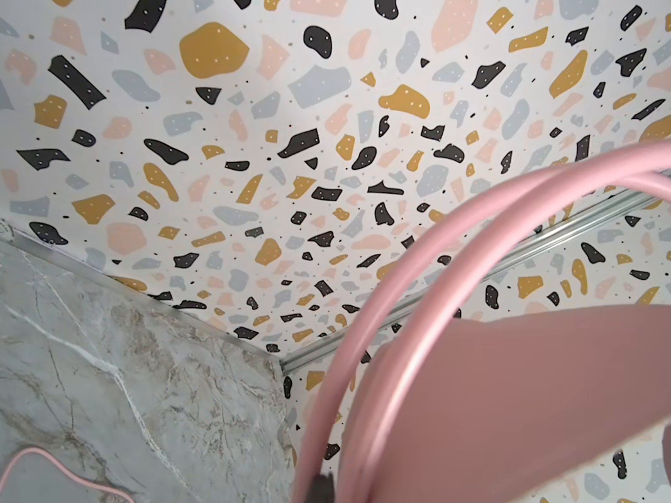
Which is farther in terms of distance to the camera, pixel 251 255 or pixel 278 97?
pixel 251 255

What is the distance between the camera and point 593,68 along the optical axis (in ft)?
1.85

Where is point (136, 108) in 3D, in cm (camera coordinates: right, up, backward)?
(-21.4, 14.4, -47.4)

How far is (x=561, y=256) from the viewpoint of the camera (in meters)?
0.82

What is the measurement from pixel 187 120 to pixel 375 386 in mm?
485

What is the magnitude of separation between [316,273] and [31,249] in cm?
41.7

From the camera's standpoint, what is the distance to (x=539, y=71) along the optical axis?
0.55 m

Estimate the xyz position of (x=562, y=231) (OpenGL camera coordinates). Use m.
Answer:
(0.452, 0.035, -0.818)

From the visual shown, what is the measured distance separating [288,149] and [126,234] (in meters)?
0.26

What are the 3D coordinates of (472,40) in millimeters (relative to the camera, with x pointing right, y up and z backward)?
(163, 231, -497)

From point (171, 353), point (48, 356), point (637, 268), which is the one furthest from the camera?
point (637, 268)

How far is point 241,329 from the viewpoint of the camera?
0.87 meters

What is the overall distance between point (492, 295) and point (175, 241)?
61.2 cm

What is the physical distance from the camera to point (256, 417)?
78.9 cm

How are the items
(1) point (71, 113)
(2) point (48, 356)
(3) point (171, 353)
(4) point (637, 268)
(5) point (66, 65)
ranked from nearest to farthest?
(5) point (66, 65)
(1) point (71, 113)
(2) point (48, 356)
(3) point (171, 353)
(4) point (637, 268)

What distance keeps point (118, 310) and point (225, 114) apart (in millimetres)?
315

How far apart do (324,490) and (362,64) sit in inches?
18.75

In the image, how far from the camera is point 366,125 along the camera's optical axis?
55.6 cm

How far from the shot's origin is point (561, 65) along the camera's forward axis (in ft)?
1.81

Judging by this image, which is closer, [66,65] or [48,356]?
[66,65]

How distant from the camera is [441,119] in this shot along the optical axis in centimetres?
57.5

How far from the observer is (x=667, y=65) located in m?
0.59

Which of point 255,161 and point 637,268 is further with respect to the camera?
point 637,268
